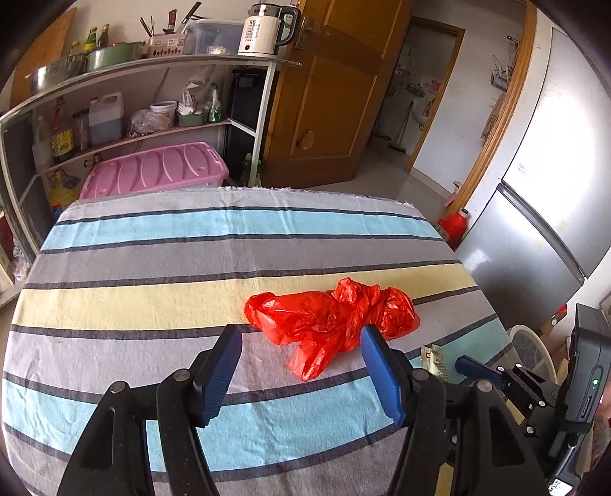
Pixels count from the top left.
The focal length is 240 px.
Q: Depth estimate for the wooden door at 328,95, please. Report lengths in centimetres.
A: 97.4 cm
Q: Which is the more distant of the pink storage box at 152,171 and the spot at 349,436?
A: the pink storage box at 152,171
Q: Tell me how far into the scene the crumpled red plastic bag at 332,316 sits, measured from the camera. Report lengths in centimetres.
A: 14.6 cm
